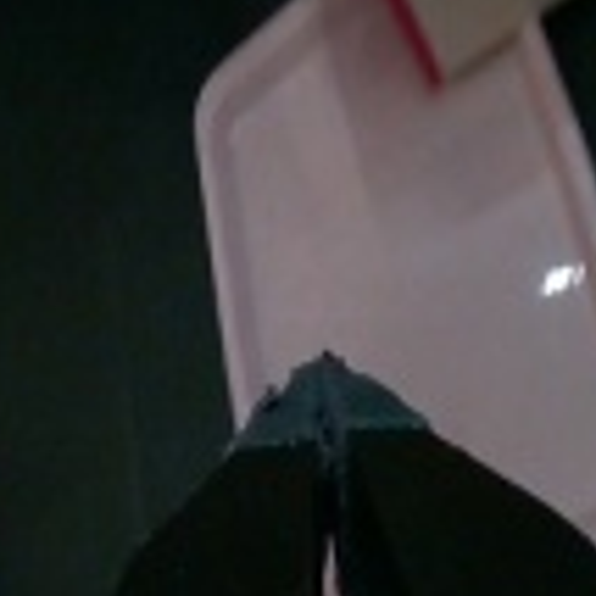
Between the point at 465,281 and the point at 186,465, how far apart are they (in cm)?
12.5

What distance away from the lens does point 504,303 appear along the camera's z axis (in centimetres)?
31.4

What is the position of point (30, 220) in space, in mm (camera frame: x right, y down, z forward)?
(-136, -30, 444)

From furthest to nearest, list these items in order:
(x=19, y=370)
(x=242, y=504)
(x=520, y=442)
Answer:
1. (x=19, y=370)
2. (x=520, y=442)
3. (x=242, y=504)

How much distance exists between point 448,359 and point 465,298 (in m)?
0.018

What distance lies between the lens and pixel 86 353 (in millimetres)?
400

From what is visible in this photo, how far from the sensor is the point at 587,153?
31.9 cm

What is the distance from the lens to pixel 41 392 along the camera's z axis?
1.329ft

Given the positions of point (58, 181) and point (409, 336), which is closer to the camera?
point (409, 336)

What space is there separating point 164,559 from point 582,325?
0.776 ft

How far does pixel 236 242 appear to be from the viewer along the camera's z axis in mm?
374

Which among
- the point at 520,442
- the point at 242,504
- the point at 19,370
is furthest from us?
the point at 19,370

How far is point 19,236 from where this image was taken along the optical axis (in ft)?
1.461

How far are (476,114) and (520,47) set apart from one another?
0.081 feet

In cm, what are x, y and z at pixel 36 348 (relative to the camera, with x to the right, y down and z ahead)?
(-12.5, 1.8, 41.5)

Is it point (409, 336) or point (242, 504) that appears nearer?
point (242, 504)

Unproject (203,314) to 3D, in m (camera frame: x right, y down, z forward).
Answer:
(-0.041, 0.005, 0.374)

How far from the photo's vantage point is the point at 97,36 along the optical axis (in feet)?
1.512

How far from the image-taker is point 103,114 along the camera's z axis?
441 millimetres

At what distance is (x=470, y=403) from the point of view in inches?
12.26

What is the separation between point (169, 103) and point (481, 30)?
161mm

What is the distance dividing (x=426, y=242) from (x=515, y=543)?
0.251 meters

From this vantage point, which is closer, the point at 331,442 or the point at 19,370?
the point at 331,442
